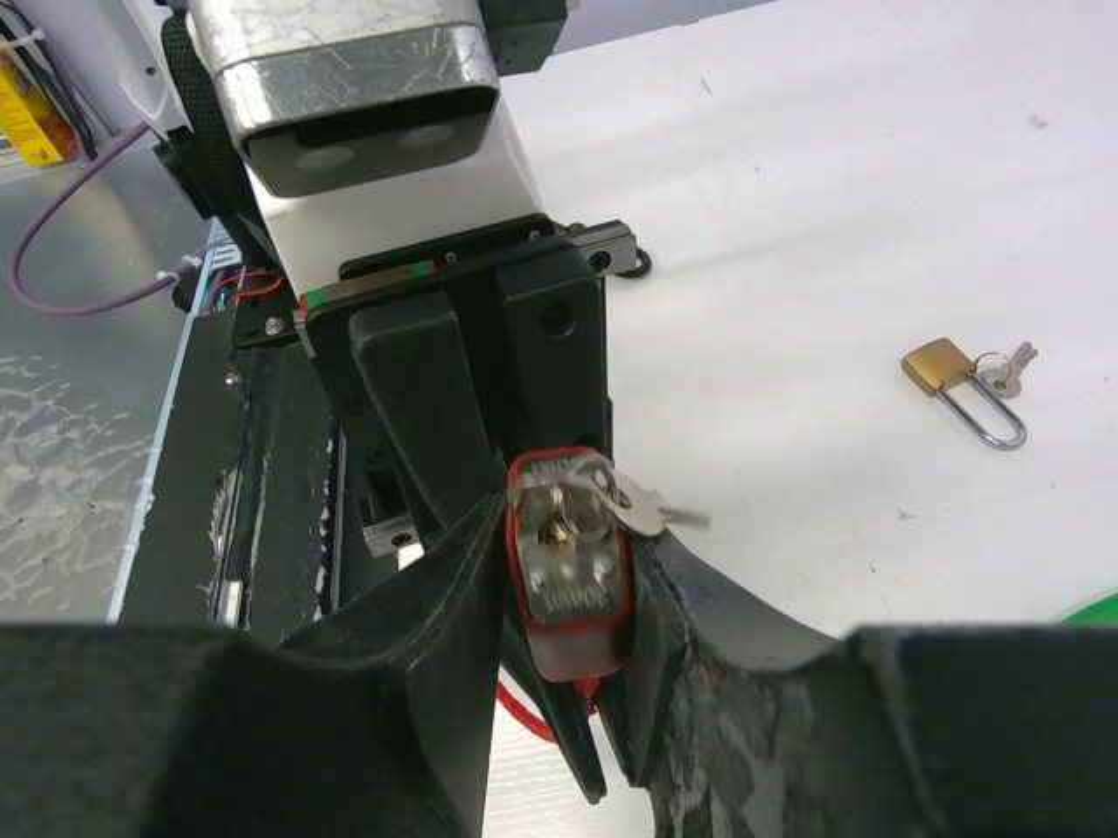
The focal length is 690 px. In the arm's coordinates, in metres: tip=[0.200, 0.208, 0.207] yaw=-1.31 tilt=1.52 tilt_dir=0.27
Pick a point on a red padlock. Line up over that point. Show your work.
Red padlock: pixel (572, 571)
Where the gripper would land: (562, 512)
Offset right in the picture: about 0.006 m
Offset up in the picture: about -0.025 m
Picture right, in the arm's axes = (cos(yaw), sin(yaw)) = (cos(-1.31), sin(-1.31)) = (0.258, -0.966)
Picture up, in the arm's axes = (-sin(yaw), cos(yaw)) = (0.966, 0.258)
Move = offset right * picture right + offset up * picture up = 0.006 * (0.258, -0.966) + (-0.025) * (0.966, 0.258) = (-0.023, -0.012) m
Target = tip + move = (0.200, 0.208) + (-0.023, -0.012) = (0.177, 0.196) m
Length of the move = sqrt((-0.023)^2 + (-0.012)^2) = 0.026 m
Lined up before moving (within 0.02 m)? 0.026 >= 0.02, so no
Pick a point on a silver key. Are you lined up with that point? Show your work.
Silver key: pixel (1003, 376)
Where the gripper would land: (562, 512)
Offset right in the picture: about 0.213 m
Offset up in the picture: about 0.174 m
Picture right, in the arm's axes = (cos(yaw), sin(yaw)) = (cos(-1.31), sin(-1.31)) = (0.258, -0.966)
Picture up, in the arm's axes = (-sin(yaw), cos(yaw)) = (0.966, 0.258)
Move = offset right * picture right + offset up * picture up = 0.213 * (0.258, -0.966) + 0.174 * (0.966, 0.258) = (0.223, -0.161) m
Target = tip + move = (0.200, 0.208) + (0.223, -0.161) = (0.423, 0.047) m
Length of the move = sqrt(0.223^2 + (-0.161)^2) = 0.275 m
Lined up (within 0.02 m)? 0.275 >= 0.02, so no
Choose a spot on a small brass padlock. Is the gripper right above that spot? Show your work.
Small brass padlock: pixel (937, 365)
Where the gripper would land: (562, 512)
Offset right in the picture: about 0.178 m
Offset up in the picture: about 0.181 m
Picture right, in the arm's axes = (cos(yaw), sin(yaw)) = (cos(-1.31), sin(-1.31)) = (0.258, -0.966)
Picture up, in the arm's axes = (-sin(yaw), cos(yaw)) = (0.966, 0.258)
Move = offset right * picture right + offset up * picture up = 0.178 * (0.258, -0.966) + 0.181 * (0.966, 0.258) = (0.221, -0.125) m
Target = tip + move = (0.200, 0.208) + (0.221, -0.125) = (0.421, 0.083) m
Length of the move = sqrt(0.221^2 + (-0.125)^2) = 0.254 m
Lined up (within 0.02 m)? 0.254 >= 0.02, so no
